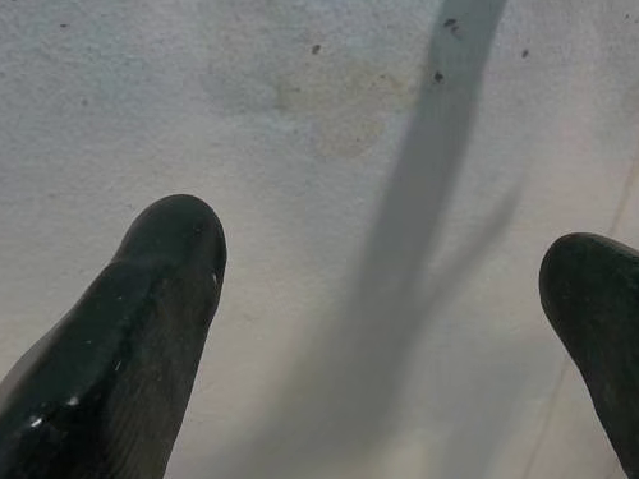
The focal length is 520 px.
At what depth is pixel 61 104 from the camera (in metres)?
0.206

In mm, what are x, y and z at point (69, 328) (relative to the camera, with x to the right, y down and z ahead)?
(-29, 11, 64)

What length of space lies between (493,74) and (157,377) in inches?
10.15

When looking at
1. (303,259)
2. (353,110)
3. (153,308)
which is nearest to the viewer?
(153,308)

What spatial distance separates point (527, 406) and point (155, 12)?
0.462m

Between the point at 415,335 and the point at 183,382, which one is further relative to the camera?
the point at 415,335

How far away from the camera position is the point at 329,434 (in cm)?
39.6

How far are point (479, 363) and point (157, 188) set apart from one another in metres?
0.299

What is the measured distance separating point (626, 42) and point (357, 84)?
0.177 m

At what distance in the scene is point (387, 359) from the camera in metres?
0.374

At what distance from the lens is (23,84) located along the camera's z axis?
7.80 inches

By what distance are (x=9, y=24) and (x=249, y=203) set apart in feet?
0.398

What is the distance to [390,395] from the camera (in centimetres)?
39.8

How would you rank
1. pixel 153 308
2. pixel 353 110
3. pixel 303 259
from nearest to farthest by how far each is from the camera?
pixel 153 308
pixel 353 110
pixel 303 259

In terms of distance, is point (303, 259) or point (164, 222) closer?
point (164, 222)

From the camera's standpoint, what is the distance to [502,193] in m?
0.327

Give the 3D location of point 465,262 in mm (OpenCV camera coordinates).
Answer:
(100, 16, 351)

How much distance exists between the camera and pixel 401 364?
15.09 inches

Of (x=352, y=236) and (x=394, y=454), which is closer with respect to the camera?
(x=352, y=236)

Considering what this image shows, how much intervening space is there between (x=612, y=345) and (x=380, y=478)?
42.7cm

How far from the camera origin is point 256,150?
0.811 ft

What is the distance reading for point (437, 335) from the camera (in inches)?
14.98

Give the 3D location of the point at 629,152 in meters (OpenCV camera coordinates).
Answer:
(0.219, -0.061, 0.352)
